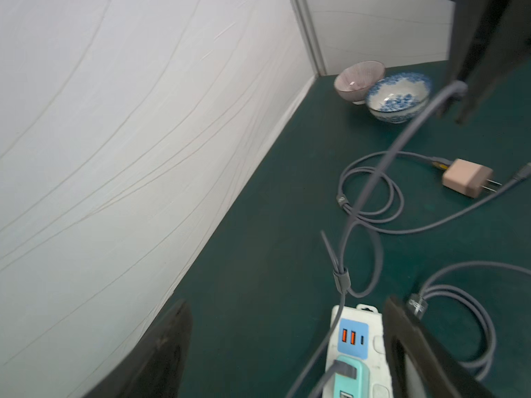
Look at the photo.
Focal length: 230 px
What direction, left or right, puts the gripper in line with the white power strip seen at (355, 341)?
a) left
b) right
b

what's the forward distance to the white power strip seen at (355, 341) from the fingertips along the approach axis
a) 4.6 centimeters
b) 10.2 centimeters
b

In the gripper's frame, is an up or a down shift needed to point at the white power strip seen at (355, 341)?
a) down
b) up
a

